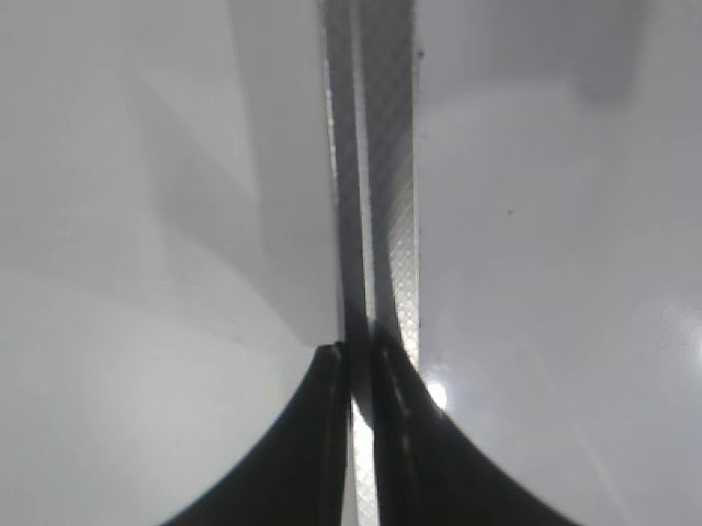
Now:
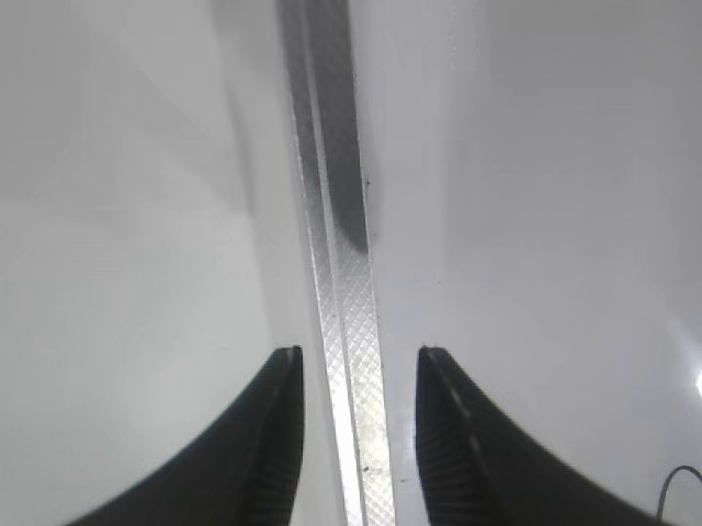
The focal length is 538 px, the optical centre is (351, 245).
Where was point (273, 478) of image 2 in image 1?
on the gripper
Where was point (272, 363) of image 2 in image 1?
on the gripper
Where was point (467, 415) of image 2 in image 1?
on the gripper
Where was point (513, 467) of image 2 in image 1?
on the gripper
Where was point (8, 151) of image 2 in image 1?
out of view
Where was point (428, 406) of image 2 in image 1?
on the gripper
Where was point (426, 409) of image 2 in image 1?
on the gripper
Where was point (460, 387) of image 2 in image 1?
on the gripper
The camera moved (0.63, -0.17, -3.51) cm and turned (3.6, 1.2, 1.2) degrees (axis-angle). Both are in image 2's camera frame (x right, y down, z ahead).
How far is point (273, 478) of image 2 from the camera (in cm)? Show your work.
Same point in image 1: it moves with the camera, so can't triangulate
Depth by eye: about 8.1 cm
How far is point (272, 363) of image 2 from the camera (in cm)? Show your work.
Same point in image 1: it moves with the camera, so can't triangulate
Depth by eye: about 10.6 cm
